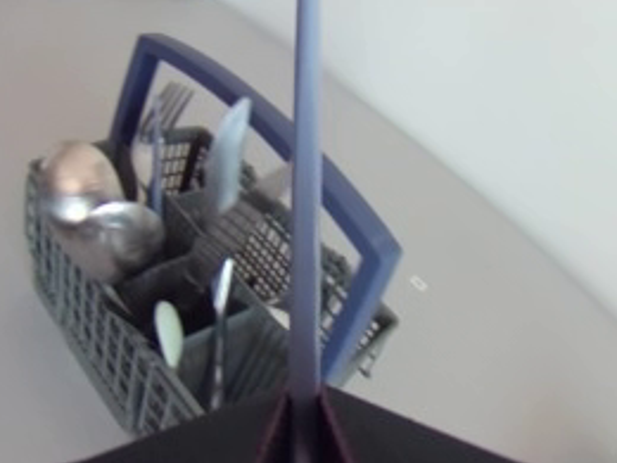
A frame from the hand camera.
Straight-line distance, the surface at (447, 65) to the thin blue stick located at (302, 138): 721 mm.
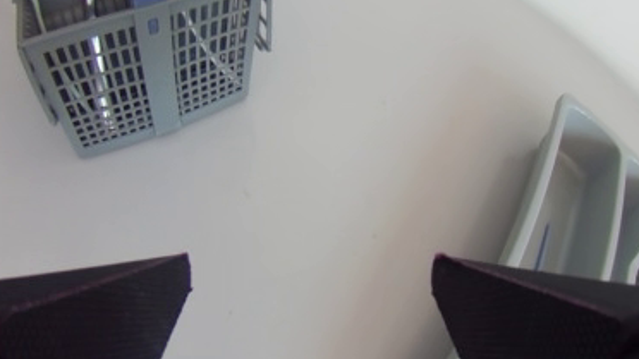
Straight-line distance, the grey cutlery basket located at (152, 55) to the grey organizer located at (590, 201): 372 mm.
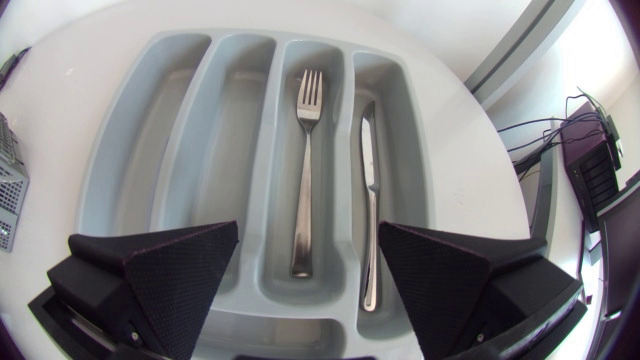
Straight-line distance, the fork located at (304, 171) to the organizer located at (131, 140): 178 mm.
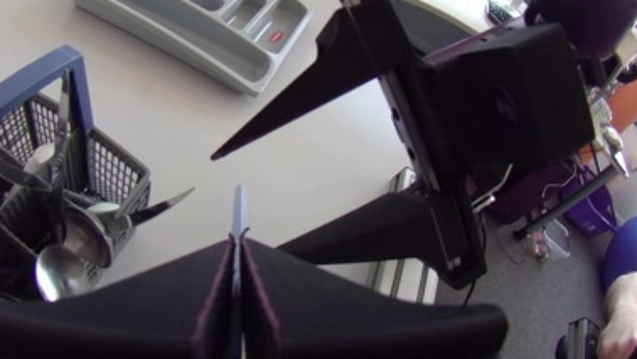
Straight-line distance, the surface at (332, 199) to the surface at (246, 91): 183 mm.
